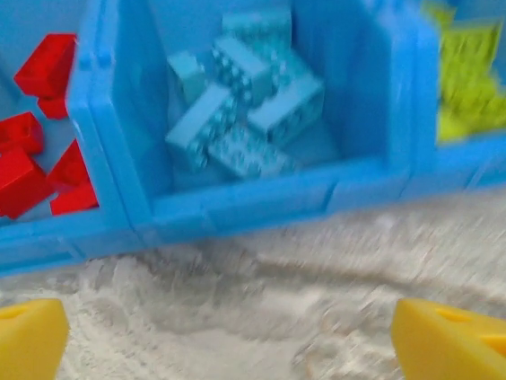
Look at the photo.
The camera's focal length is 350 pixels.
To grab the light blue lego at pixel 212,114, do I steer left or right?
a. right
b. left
b.
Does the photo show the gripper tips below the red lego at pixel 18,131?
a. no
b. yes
b.
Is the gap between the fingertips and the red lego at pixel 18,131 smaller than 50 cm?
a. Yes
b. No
a.
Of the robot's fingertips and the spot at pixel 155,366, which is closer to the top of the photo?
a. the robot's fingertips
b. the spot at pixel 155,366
a.
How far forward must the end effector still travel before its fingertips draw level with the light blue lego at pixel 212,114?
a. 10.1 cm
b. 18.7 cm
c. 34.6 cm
b.
